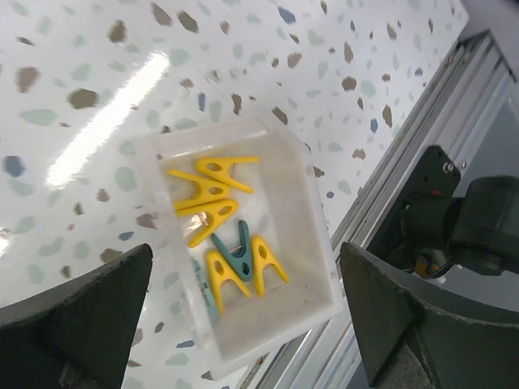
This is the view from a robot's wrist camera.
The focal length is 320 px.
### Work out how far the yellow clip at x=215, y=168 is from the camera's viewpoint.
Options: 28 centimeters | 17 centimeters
28 centimeters

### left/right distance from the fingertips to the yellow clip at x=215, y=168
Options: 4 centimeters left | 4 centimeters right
4 centimeters left

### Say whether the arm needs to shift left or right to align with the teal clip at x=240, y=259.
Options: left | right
left

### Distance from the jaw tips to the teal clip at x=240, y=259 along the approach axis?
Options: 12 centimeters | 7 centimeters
7 centimeters

